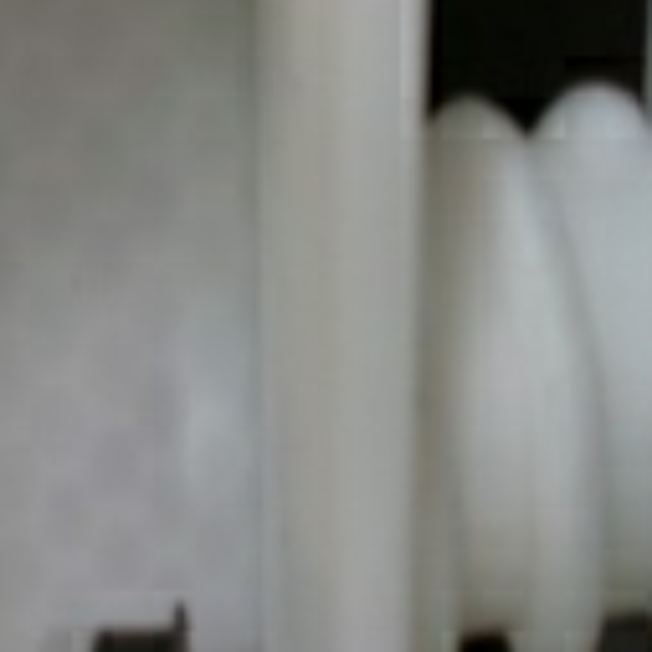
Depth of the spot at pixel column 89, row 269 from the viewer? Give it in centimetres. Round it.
8 centimetres
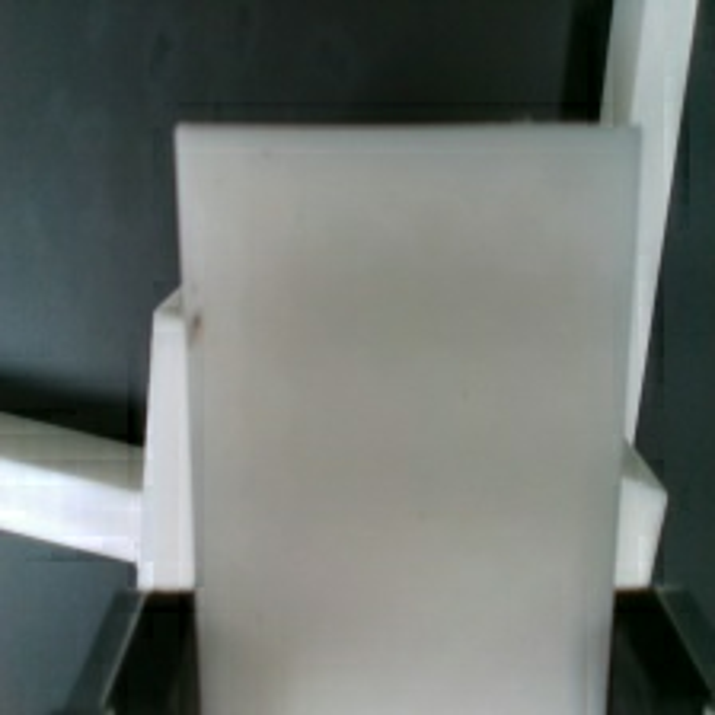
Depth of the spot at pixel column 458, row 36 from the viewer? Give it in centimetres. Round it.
23 centimetres
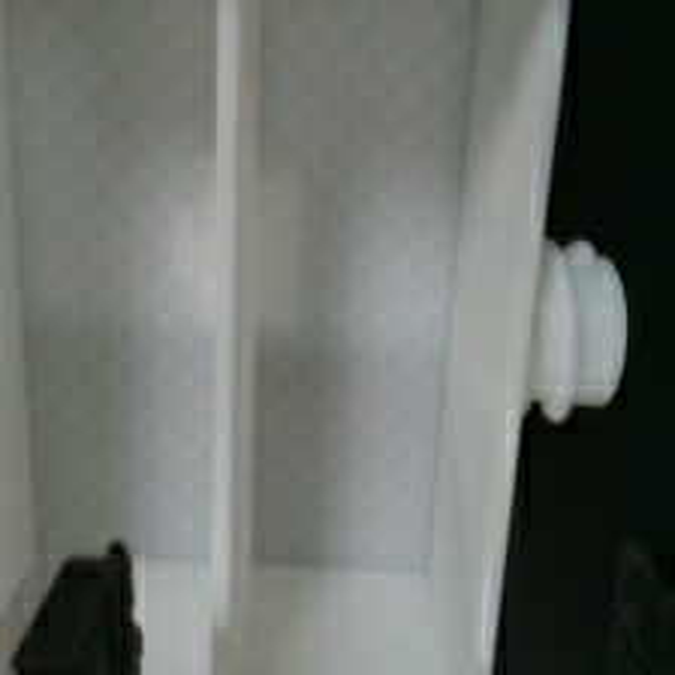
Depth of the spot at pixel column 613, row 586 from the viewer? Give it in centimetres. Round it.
16 centimetres
